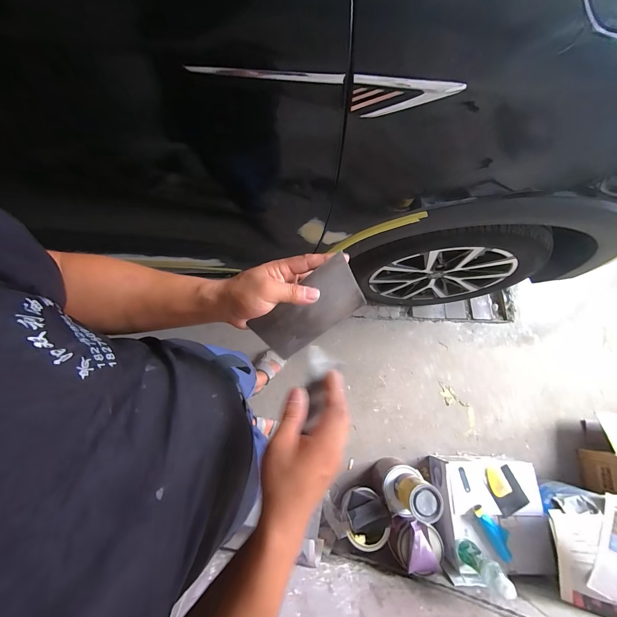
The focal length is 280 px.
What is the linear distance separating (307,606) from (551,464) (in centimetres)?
117.8

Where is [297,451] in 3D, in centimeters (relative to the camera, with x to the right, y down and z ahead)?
(-1.0, 13.2, 25.9)

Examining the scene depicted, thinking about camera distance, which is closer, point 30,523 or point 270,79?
point 30,523

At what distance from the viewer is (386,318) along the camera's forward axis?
1.431m

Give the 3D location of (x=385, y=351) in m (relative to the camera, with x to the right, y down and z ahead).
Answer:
(0.370, 0.207, 1.358)

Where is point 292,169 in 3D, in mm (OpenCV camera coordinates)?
(-46, -409, 823)

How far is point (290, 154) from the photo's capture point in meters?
0.754

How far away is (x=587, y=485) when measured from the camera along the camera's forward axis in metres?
1.139

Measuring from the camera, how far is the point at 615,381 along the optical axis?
1.410 m

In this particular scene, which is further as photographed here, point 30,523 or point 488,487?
point 488,487

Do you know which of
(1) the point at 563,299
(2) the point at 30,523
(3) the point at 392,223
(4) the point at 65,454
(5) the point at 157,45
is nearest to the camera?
(2) the point at 30,523

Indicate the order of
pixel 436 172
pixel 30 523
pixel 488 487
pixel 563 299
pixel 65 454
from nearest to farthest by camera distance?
pixel 30 523 → pixel 65 454 → pixel 436 172 → pixel 488 487 → pixel 563 299

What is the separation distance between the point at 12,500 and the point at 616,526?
1411mm

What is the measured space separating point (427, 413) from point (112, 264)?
4.227ft

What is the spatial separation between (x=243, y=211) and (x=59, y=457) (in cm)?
95.3

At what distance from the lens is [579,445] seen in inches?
49.40

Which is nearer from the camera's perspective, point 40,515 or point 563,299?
point 40,515

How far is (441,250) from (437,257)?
1.93 inches

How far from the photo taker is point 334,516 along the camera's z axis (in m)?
1.040

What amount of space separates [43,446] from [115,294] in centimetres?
19.1

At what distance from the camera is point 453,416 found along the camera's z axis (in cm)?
127.2

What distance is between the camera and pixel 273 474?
252 mm

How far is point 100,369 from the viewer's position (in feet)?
0.710
